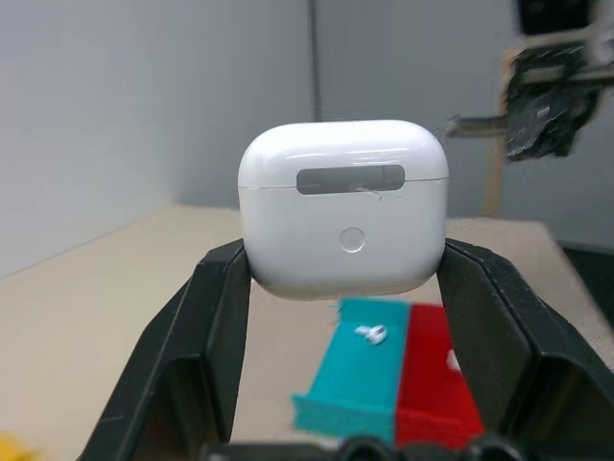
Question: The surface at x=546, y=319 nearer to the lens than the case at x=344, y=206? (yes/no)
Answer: Yes.

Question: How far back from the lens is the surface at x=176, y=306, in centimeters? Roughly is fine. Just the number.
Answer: 7

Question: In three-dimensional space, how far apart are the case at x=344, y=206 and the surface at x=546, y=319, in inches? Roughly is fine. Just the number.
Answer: 2

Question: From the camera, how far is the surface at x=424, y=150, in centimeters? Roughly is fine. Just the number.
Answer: 9

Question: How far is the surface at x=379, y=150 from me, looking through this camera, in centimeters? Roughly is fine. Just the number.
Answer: 9

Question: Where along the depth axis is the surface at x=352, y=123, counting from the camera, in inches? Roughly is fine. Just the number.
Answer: 4

